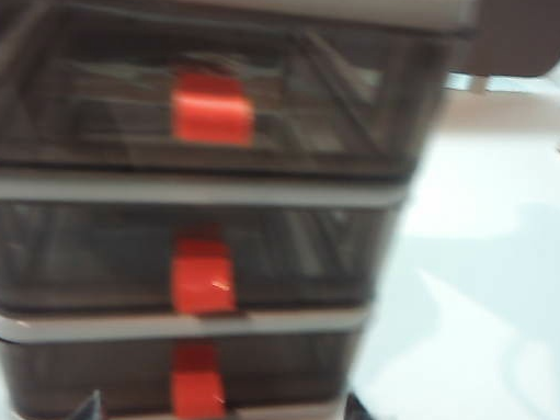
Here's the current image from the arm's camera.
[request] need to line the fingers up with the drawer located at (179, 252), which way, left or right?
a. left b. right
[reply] a
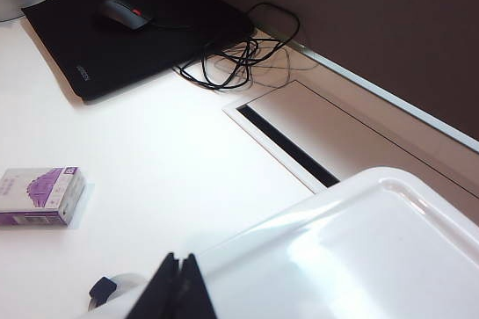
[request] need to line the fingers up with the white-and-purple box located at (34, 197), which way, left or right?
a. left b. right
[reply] a
